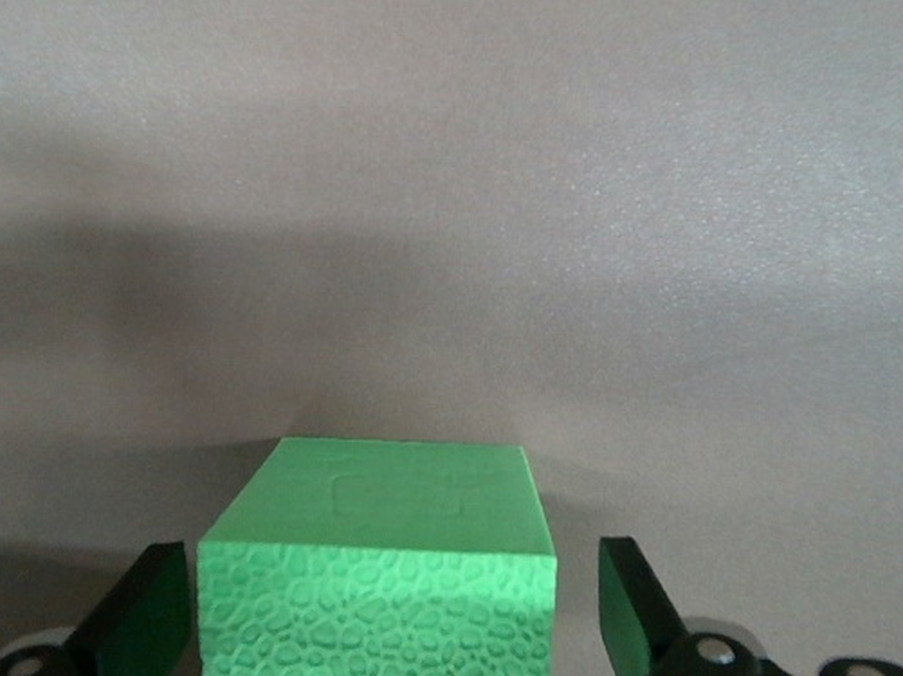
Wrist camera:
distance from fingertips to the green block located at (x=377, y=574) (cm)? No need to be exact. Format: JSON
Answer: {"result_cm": 5}
